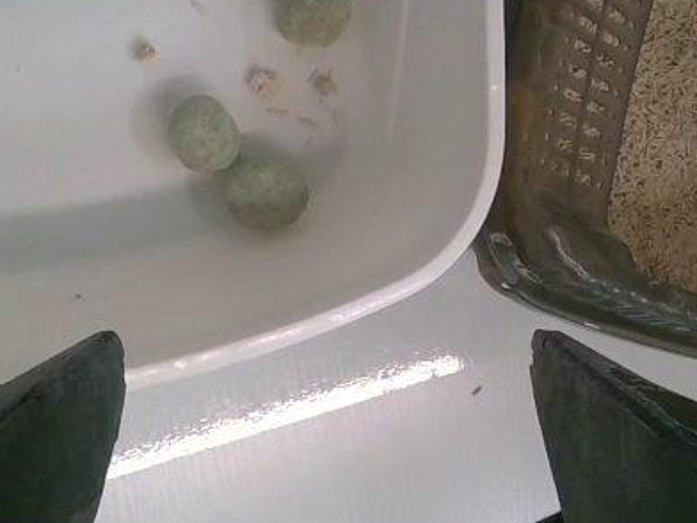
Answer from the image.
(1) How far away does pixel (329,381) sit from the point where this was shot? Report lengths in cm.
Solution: 33.9 cm
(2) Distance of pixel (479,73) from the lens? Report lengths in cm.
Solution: 26.1 cm
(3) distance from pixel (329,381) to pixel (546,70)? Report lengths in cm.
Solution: 17.3 cm
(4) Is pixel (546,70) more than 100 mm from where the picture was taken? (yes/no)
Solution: yes
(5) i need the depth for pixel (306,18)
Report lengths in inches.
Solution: 11.4 in
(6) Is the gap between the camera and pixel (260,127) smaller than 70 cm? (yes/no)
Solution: yes
